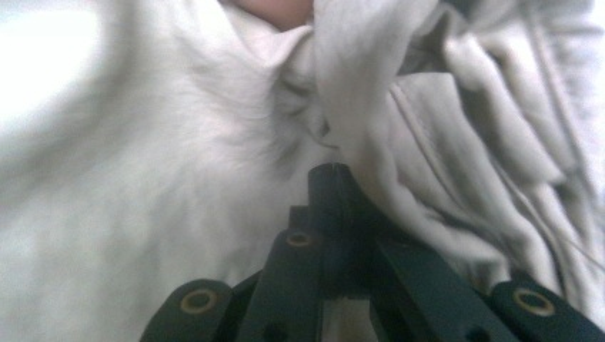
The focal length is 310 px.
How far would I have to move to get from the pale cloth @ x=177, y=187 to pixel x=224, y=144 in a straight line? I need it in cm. 2.6
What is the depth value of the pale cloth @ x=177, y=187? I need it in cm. 12.6
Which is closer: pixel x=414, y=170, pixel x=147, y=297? pixel x=414, y=170
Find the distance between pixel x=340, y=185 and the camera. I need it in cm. 9.5
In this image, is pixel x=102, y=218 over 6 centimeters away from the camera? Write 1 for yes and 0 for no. 1
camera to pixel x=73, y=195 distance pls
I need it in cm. 11.3
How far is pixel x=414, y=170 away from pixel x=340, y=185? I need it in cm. 2.2
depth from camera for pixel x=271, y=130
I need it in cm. 12.9
